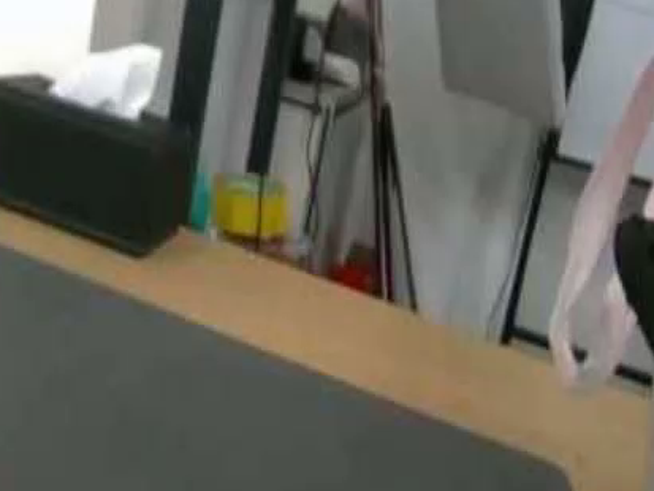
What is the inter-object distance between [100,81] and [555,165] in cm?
244.7

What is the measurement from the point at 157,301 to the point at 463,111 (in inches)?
103.90

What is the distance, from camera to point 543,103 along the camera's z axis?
5.980ft

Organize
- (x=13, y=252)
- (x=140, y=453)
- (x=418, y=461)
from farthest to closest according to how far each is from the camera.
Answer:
(x=13, y=252) > (x=418, y=461) > (x=140, y=453)

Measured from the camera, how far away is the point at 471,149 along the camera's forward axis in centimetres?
318.9

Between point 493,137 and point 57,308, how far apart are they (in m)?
2.73

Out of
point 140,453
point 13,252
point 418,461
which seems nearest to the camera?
point 140,453

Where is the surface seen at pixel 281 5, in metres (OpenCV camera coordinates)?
(-0.092, -0.349, 1.507)

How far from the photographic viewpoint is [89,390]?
0.51 metres

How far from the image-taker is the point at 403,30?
3165 mm

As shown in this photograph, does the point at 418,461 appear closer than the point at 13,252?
Yes

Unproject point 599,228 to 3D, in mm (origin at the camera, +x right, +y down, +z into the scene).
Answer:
(132, -6, 394)

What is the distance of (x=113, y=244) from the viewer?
2.441 ft

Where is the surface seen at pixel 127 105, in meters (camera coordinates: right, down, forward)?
(-0.209, -0.108, 0.789)

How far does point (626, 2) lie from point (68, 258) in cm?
236.5

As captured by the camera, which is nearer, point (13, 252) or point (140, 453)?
point (140, 453)

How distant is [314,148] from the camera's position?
2.06 metres

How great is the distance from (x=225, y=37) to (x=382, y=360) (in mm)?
618

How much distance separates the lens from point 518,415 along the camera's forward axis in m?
0.69

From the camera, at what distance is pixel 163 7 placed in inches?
41.99

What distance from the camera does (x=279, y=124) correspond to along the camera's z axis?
2006mm

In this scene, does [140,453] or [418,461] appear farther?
[418,461]

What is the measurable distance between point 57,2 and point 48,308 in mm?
400
